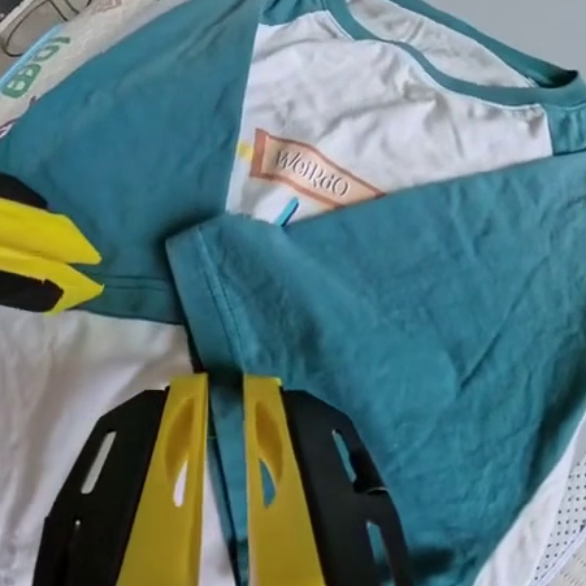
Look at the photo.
Q1. How far is it from the spot at column 346, row 138 over to the spot at column 374, row 270 (inches)? Digits only.
A1. 4.5

Q2. Tell me the distance between the camera and the spot at column 548, row 315. Use inches. Digits only.
A2. 9.7

Q3. please estimate depth for the spot at column 465, row 400
Use inches. Digits only.
A3. 9.2

Q4. Length of the straight line joining the spot at column 548, row 315 and the spot at column 68, row 370 (inches)? Digits only.
A4. 14.8

Q5. What distance separates the spot at column 465, row 534 from the spot at column 465, row 400 (inches)? Digits only.
A5. 3.8

Q6. depth of the spot at column 68, row 370
Use inches. Digits only.
A6. 9.9

Q7. Which one is more in the foreground, the spot at column 465, row 534 or the spot at column 346, row 138?
A7. spot at column 465, row 534

Q8. 20 inches: is the spot at column 374, row 270 farther than that from the camera?
A8. No.

